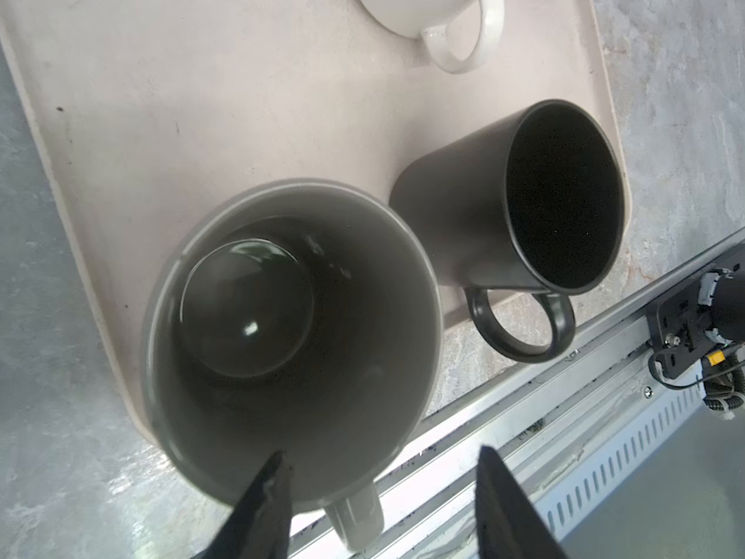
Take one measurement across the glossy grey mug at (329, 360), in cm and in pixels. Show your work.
Real size ≈ 8.2 cm
Edge pixels: (152, 296), (429, 396)
Size in the image = √((429 - 152)² + (396 - 296)²) = 294 px
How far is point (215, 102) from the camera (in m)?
0.201
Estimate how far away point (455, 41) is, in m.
0.272
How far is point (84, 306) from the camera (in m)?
0.176
